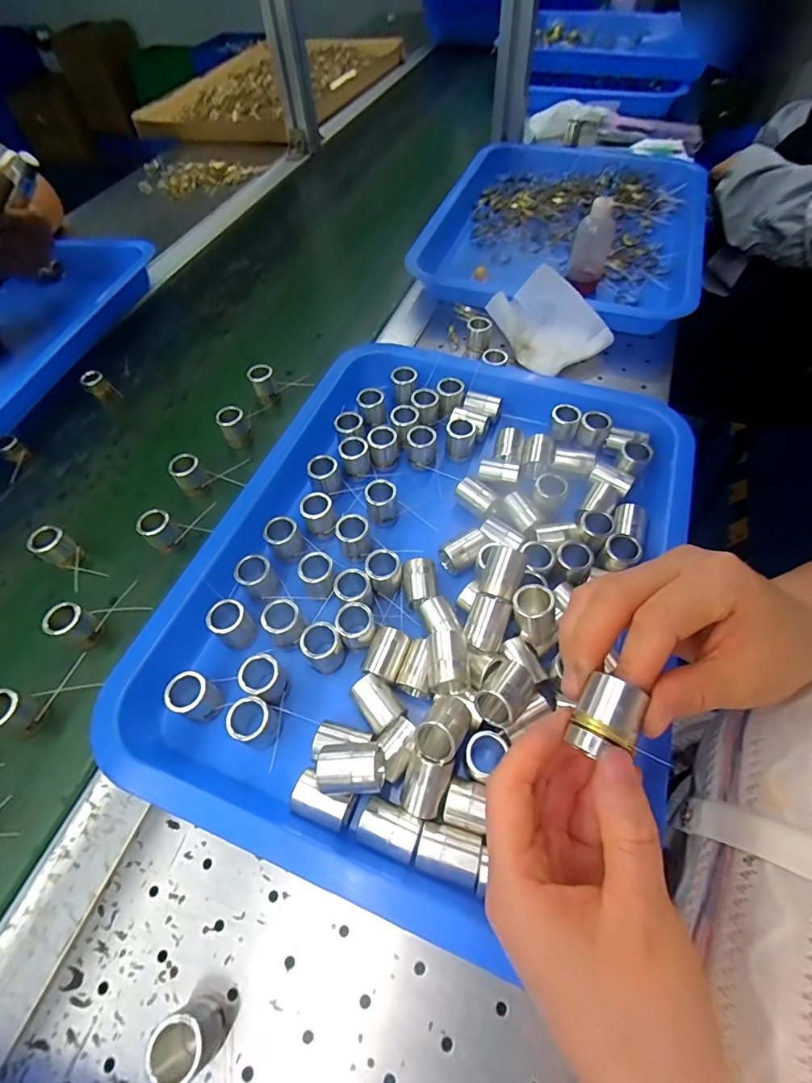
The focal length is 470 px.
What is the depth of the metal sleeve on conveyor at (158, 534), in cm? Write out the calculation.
Edge pixels: (142, 513), (177, 547)
True size ~ 3.7 cm
Apparent size = sqrt((177 - 142)**2 + (547 - 513)**2) = 49 px
Distance from the camera = focal length * true size / apparent size = 470 * 3.7 / 49 = 35.5 cm
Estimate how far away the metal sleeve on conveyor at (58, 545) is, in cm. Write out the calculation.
Edge pixels: (31, 534), (83, 561)
True size ~ 4.4 cm
Apparent size = sqrt((83 - 31)**2 + (561 - 534)**2) = 59 px
Distance from the camera = focal length * true size / apparent size = 470 * 4.4 / 59 = 35.1 cm
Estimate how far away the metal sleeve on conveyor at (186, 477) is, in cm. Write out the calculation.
Edge pixels: (175, 455), (204, 493)
True size ~ 3.9 cm
Apparent size = sqrt((204 - 175)**2 + (493 - 455)**2) = 48 px
Distance from the camera = focal length * true size / apparent size = 470 * 3.9 / 48 = 38.2 cm
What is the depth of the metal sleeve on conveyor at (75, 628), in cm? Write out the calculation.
Edge pixels: (45, 613), (100, 633)
True size ~ 3.9 cm
Apparent size = sqrt((100 - 45)**2 + (633 - 613)**2) = 59 px
Distance from the camera = focal length * true size / apparent size = 470 * 3.9 / 59 = 31.1 cm
